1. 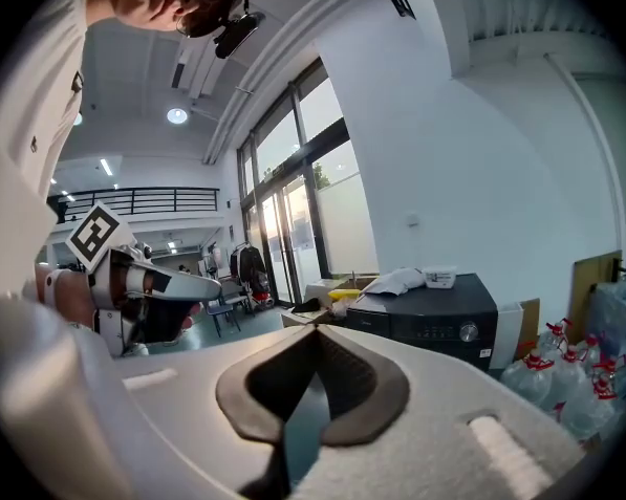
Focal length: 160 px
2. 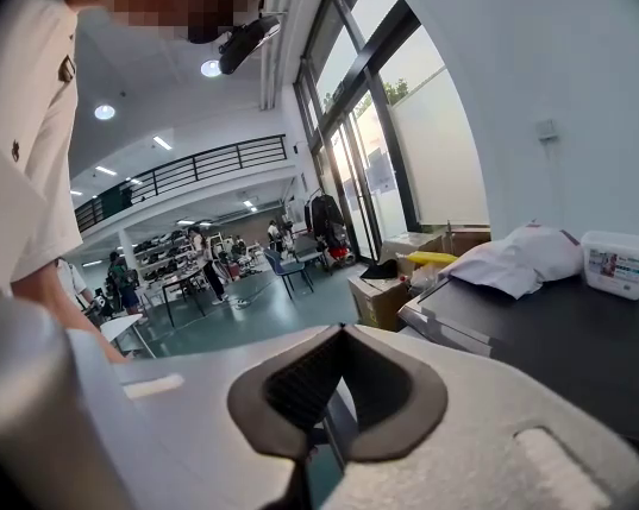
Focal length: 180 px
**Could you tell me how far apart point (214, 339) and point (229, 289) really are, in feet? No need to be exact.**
7

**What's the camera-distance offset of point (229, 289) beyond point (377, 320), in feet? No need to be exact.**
10

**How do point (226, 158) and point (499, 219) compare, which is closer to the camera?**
point (499, 219)

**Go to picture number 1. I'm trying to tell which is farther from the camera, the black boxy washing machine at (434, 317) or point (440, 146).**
point (440, 146)

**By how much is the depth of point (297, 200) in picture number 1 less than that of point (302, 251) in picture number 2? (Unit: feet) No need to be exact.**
2

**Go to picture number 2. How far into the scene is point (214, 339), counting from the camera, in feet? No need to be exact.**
7

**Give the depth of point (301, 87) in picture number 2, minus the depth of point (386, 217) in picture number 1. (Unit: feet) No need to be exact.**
6

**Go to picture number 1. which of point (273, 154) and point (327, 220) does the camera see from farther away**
point (273, 154)

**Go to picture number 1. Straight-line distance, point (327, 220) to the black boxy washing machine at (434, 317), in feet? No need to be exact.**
6

